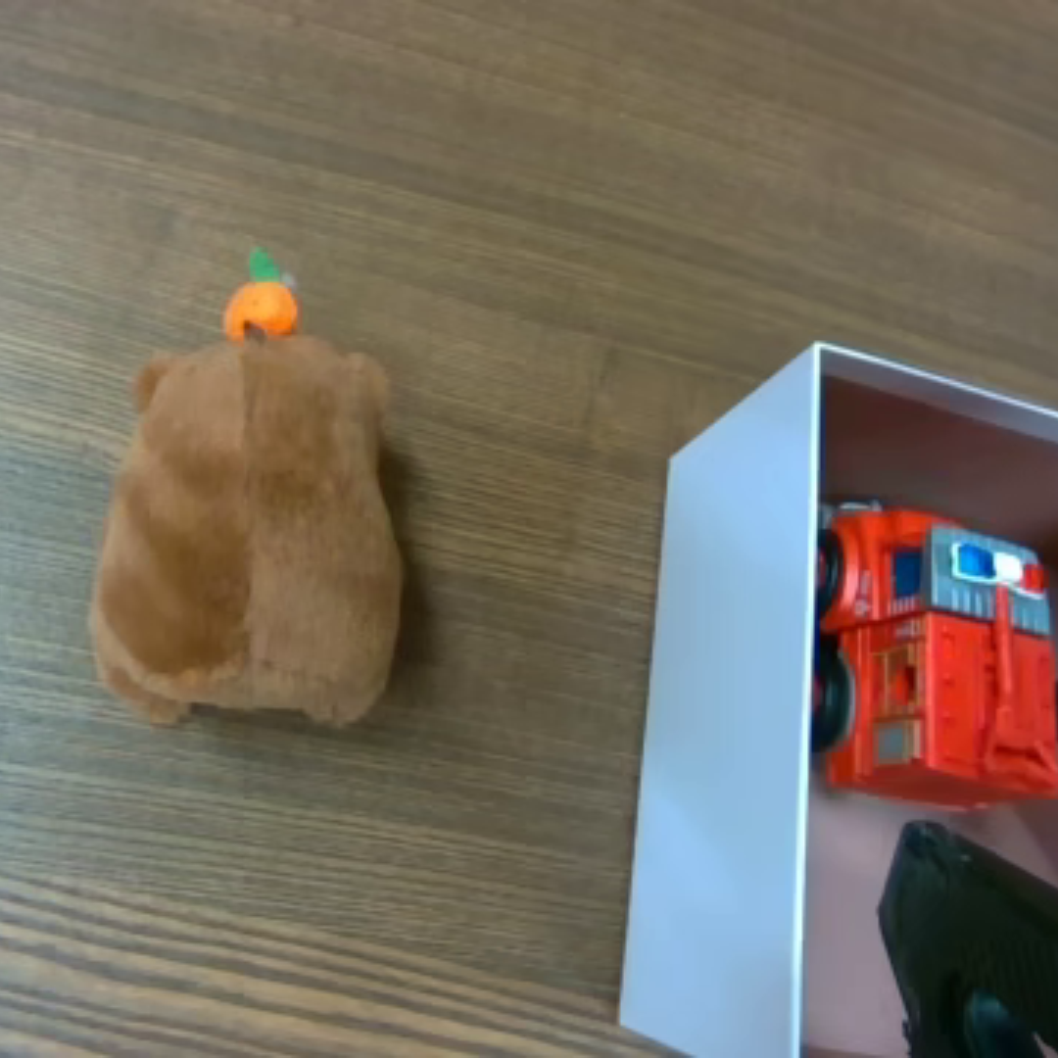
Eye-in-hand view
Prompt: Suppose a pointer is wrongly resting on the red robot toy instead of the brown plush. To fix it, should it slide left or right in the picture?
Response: left

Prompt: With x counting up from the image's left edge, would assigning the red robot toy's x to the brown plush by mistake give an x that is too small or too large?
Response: too large

